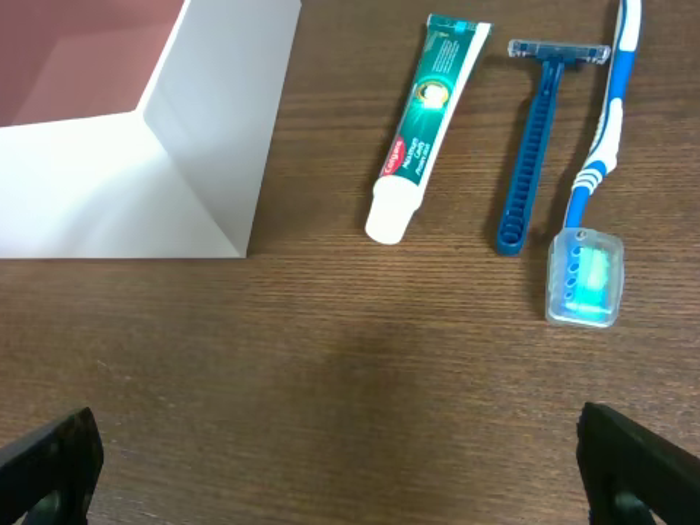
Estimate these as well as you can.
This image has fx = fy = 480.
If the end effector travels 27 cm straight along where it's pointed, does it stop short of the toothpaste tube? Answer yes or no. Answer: No.
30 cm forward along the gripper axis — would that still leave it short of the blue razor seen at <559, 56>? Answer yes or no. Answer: No.
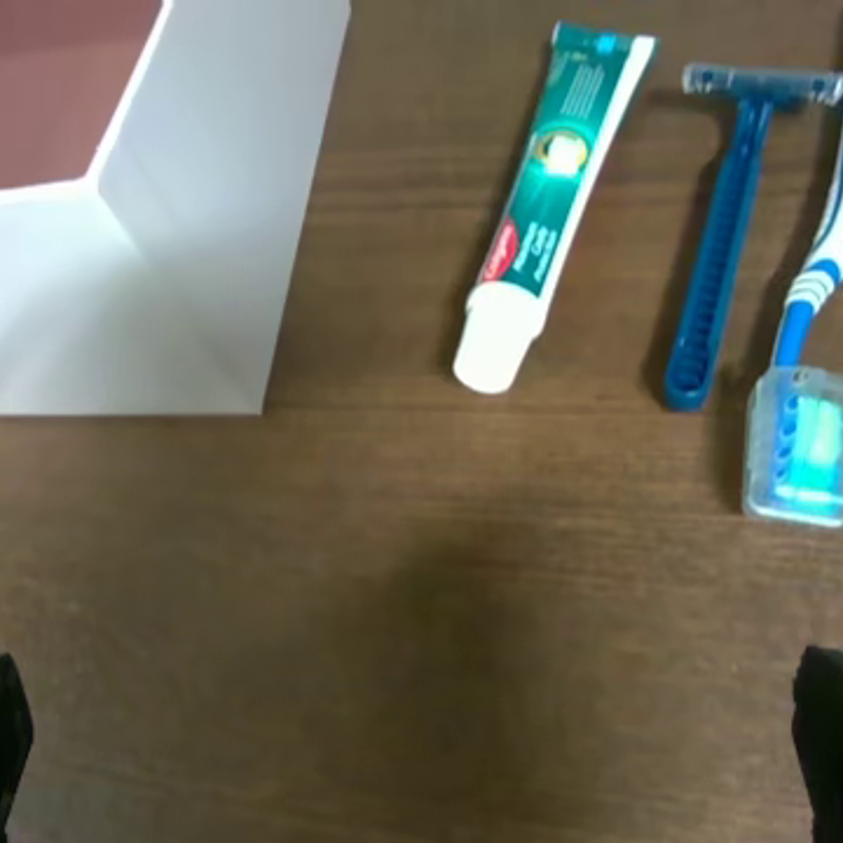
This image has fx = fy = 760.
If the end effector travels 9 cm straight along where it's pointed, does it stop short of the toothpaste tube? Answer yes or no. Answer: Yes.
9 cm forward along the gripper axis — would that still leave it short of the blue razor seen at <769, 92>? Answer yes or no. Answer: Yes.
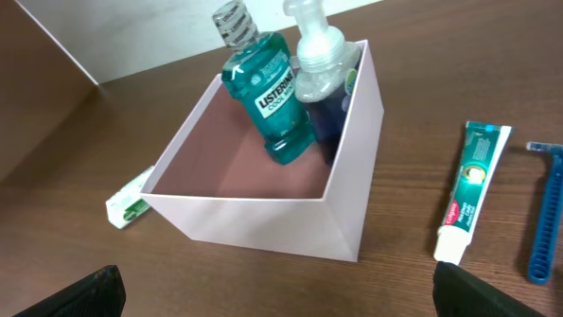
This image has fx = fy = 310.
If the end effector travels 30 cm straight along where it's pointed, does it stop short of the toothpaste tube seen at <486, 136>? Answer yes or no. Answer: No.
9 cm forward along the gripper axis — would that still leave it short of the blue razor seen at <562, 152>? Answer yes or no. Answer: Yes.
